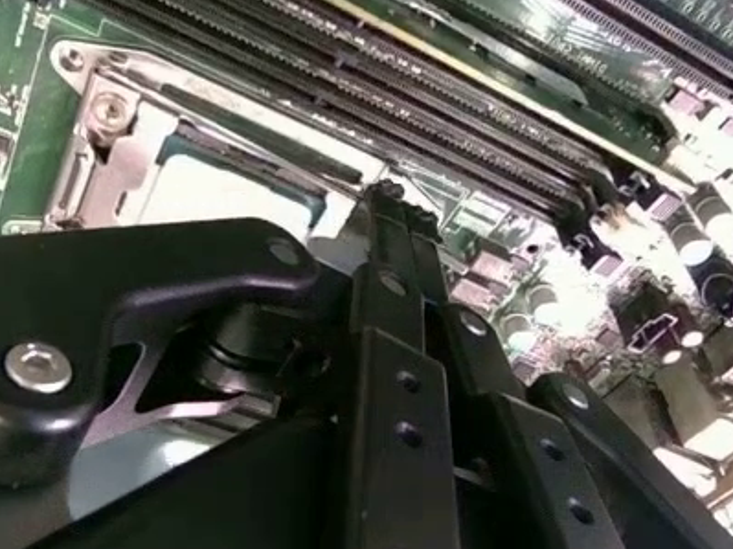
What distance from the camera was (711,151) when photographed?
0.183 m

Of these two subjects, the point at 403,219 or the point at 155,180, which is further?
the point at 155,180

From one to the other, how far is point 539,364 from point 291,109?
4.48 inches

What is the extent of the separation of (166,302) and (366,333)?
2.6 cm

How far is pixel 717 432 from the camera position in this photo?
20.9cm

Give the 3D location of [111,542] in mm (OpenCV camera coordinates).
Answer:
(-22, 23, 60)

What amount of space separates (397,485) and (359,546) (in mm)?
10

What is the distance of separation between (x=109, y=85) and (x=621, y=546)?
0.453 ft

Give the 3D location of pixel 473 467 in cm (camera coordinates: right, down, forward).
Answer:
(1.4, 2.5, 9.5)

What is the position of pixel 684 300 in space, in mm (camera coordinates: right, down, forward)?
(91, 7, 213)

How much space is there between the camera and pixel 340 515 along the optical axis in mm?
69

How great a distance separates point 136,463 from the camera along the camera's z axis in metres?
0.234

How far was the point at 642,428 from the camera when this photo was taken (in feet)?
0.724

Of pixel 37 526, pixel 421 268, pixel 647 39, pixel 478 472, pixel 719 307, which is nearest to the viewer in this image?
pixel 37 526

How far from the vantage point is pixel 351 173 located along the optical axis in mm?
182

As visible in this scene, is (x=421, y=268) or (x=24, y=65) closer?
(x=421, y=268)

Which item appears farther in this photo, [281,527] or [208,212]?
[208,212]

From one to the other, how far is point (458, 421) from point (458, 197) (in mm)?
96

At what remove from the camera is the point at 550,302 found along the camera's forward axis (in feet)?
0.667

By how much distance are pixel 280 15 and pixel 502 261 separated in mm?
86

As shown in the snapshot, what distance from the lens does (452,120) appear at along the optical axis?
0.564 ft

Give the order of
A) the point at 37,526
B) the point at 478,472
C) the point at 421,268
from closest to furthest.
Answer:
the point at 37,526 < the point at 478,472 < the point at 421,268

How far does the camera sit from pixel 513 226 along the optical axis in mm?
196
